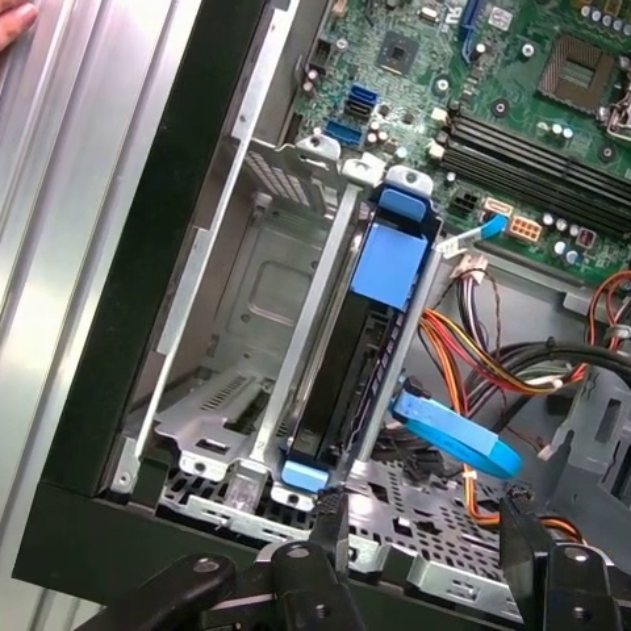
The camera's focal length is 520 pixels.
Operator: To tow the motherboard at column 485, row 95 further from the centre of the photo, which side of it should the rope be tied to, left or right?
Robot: right
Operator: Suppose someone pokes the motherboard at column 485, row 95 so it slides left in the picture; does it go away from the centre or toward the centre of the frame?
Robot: toward the centre
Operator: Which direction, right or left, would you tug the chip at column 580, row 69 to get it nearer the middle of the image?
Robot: left
